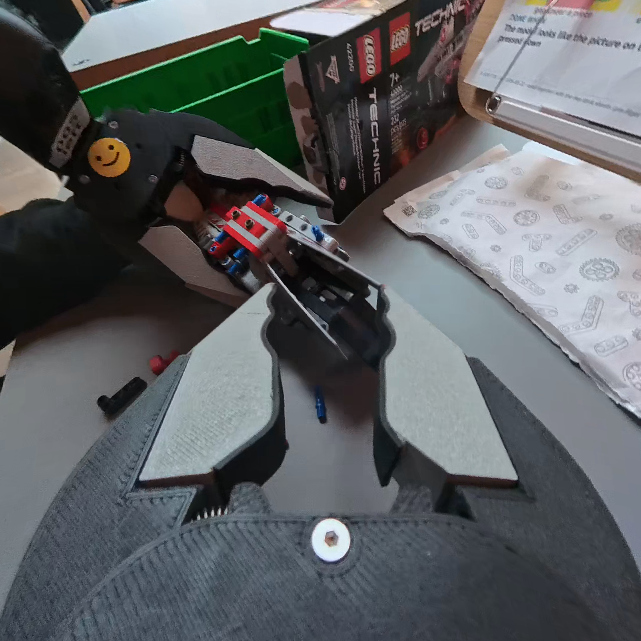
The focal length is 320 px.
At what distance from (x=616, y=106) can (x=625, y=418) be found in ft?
0.65

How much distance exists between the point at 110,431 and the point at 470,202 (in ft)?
1.00

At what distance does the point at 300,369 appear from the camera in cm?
23.2

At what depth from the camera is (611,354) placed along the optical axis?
0.18 m

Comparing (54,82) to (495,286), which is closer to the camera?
(54,82)

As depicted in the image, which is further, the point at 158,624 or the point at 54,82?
the point at 54,82

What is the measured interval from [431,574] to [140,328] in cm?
29.8

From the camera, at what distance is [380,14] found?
0.25 metres

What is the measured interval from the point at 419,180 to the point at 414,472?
34.7cm

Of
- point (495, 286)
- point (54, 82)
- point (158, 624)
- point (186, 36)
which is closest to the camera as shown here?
point (158, 624)

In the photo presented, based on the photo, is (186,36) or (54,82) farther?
(186,36)

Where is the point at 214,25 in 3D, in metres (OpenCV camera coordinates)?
(-0.221, -0.626, 0.687)

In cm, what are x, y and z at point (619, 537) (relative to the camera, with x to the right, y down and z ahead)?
(5.1, 3.6, 5.3)

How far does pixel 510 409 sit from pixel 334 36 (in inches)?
11.00

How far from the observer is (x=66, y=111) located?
0.573ft

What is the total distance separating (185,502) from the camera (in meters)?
0.06

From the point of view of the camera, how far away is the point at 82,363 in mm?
276

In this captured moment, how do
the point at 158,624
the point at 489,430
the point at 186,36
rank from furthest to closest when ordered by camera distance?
1. the point at 186,36
2. the point at 489,430
3. the point at 158,624

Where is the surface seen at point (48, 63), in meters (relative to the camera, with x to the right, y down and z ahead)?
(-0.117, -0.111, 0.143)

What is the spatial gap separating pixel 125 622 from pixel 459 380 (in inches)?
3.07

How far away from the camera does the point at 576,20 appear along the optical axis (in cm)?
21.9

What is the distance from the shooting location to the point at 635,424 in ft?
0.56

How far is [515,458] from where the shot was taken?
0.214 ft
